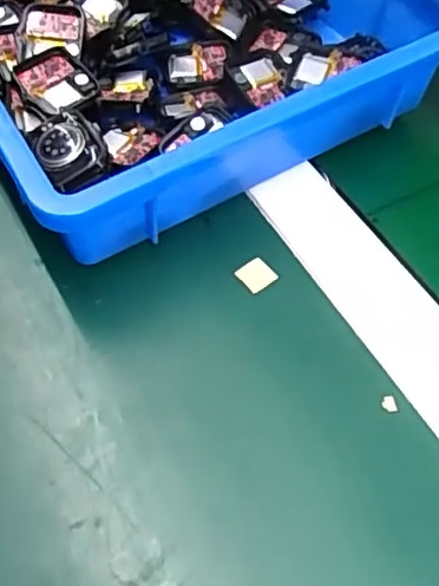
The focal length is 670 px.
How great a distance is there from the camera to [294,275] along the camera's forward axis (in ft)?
1.095

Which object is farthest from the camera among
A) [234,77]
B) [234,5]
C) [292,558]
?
[234,5]

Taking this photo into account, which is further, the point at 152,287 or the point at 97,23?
the point at 97,23

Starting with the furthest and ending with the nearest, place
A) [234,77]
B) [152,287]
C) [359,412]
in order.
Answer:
[234,77]
[152,287]
[359,412]

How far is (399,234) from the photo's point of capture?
1.169ft

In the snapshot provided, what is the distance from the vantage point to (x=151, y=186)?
285 millimetres

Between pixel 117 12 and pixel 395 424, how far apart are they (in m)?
0.281

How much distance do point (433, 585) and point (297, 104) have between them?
20.1 centimetres

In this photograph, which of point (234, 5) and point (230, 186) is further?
point (234, 5)

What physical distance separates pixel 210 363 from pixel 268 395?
3.0 cm

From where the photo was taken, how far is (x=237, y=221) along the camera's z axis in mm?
348

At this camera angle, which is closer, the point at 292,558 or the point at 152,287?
the point at 292,558

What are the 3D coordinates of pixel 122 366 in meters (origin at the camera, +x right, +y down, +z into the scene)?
(-0.045, 0.033, 0.309)

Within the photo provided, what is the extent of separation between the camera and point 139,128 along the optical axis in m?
0.359

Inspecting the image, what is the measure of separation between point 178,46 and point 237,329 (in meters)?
0.187

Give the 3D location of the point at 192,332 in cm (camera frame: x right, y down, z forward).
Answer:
(-1.3, 1.8, 31.7)

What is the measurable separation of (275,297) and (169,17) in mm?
196

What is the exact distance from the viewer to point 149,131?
35.9 centimetres

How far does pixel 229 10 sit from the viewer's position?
412 millimetres

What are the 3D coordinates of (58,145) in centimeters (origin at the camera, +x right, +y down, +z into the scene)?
(-7.9, -7.2, 32.0)

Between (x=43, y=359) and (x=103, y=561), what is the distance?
0.299 feet

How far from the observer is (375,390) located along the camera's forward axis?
11.93 inches

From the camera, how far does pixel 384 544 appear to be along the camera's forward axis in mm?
269
